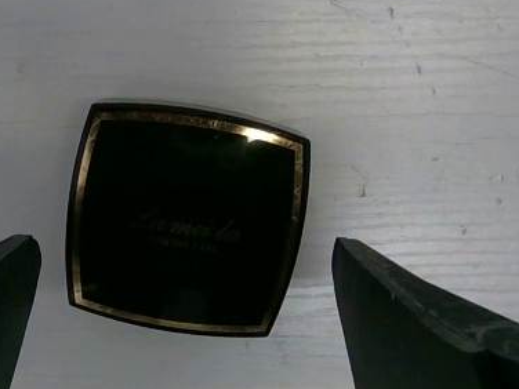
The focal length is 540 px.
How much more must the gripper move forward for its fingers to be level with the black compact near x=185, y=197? 1.3 cm
